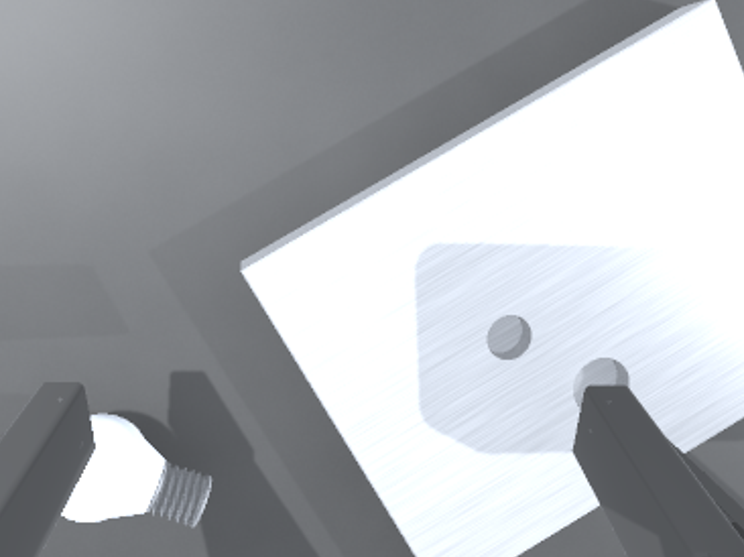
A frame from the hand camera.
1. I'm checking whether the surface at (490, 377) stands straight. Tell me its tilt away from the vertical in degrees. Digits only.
90
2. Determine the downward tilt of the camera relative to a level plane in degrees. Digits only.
72
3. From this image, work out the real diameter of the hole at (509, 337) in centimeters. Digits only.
1
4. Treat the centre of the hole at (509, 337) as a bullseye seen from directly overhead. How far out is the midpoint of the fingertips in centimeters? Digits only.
5
